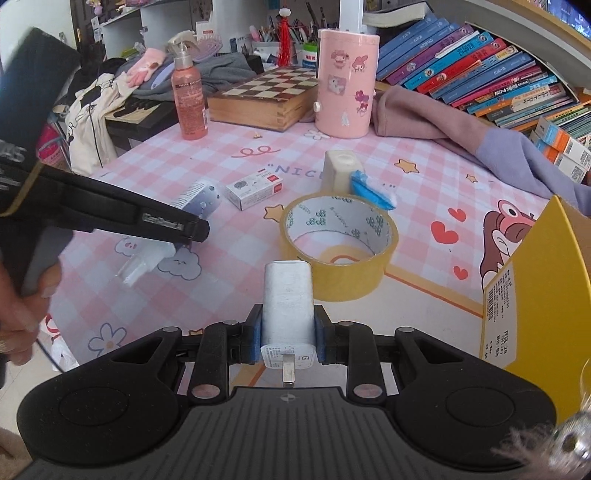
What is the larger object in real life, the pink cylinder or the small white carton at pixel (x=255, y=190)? pink cylinder
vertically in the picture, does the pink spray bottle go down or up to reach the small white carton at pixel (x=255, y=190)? down
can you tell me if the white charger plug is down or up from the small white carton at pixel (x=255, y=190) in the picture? down
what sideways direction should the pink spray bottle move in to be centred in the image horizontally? right
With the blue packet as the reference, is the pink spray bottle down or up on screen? up
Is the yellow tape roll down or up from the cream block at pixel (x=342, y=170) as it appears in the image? down
